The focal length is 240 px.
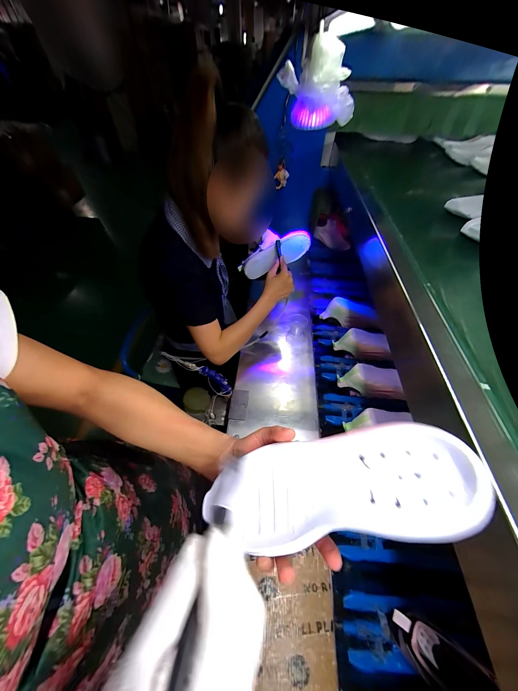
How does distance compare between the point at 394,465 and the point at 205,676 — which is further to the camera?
the point at 394,465

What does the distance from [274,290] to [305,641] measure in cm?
68.8

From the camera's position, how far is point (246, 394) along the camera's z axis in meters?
0.63

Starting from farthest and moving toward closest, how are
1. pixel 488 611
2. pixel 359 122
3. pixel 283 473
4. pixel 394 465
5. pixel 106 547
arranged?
1. pixel 359 122
2. pixel 488 611
3. pixel 106 547
4. pixel 283 473
5. pixel 394 465

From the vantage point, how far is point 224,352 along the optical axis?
2.051ft

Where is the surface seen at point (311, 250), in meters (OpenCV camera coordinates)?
(0.279, -0.504, 1.267)

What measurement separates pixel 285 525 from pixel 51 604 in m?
0.23

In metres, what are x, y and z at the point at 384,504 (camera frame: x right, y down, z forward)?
(0.102, 0.129, 0.193)

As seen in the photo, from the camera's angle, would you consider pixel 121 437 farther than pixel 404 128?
No

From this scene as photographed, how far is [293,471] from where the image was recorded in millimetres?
237

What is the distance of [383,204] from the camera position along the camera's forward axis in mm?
1058

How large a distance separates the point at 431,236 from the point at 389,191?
0.63 meters

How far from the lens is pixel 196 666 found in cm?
13.9

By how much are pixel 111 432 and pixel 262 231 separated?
60.5 cm

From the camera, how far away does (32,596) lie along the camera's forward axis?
16.8 centimetres

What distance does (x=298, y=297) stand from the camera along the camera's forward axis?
1003mm

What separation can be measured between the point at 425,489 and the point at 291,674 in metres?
0.45

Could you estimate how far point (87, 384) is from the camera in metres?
0.30

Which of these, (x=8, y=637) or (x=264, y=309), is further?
(x=264, y=309)

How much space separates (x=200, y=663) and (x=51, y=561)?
13.5 centimetres

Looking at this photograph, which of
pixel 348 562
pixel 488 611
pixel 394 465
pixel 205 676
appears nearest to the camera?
pixel 205 676

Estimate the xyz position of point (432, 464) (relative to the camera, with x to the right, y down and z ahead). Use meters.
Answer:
(0.139, 0.095, 0.190)

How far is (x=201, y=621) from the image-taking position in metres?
0.15
